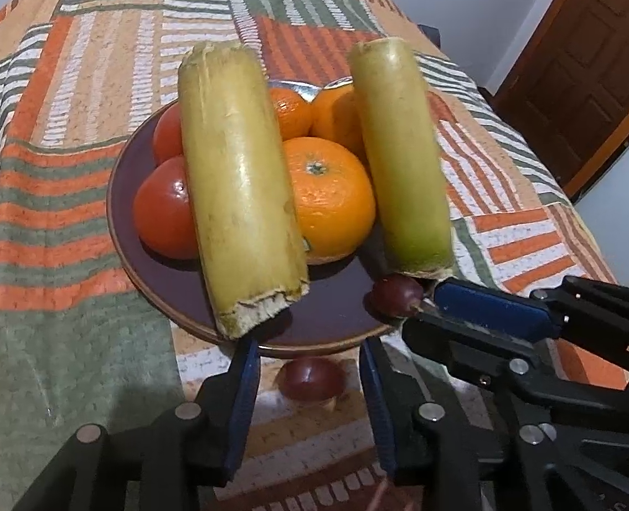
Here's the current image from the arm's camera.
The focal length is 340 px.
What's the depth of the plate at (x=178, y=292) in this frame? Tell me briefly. From the viewpoint of this photo, the plate at (x=178, y=292) is 138 mm away.
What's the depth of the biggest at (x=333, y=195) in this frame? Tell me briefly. From the viewpoint of this photo, the biggest at (x=333, y=195) is 140 mm away.
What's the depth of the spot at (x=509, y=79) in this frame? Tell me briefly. From the viewpoint of this photo, the spot at (x=509, y=79) is 1657 mm away.
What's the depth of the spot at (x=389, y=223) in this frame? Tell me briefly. From the viewpoint of this photo, the spot at (x=389, y=223) is 146 mm away.
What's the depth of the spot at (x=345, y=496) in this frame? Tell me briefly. From the viewpoint of this photo, the spot at (x=345, y=496) is 107 mm away.
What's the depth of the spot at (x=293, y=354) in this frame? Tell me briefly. From the viewpoint of this photo, the spot at (x=293, y=354) is 135 mm away.
